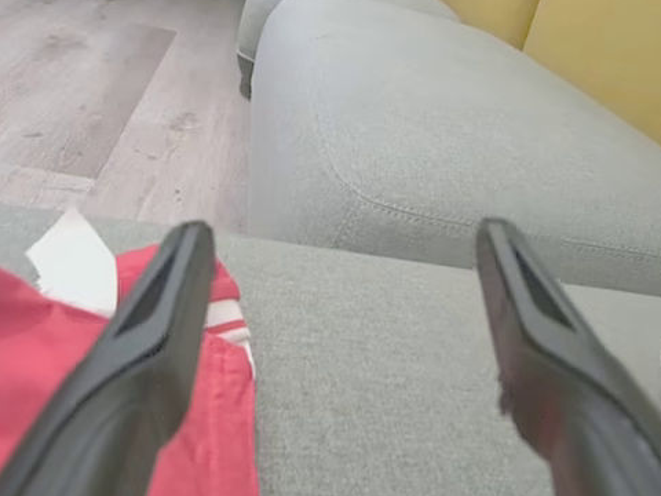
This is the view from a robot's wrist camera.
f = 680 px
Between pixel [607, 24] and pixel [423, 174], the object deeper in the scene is pixel [607, 24].
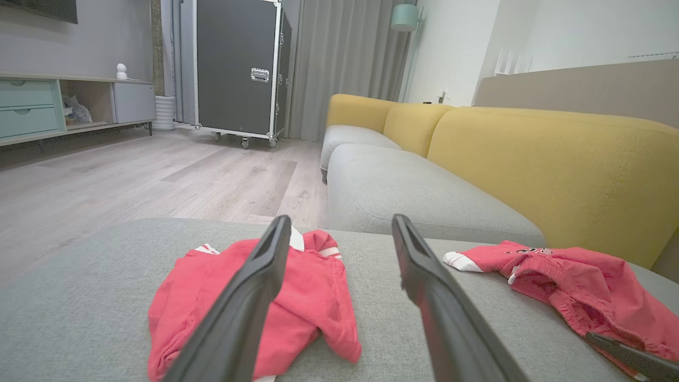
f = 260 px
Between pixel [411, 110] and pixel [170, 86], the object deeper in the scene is pixel [170, 86].
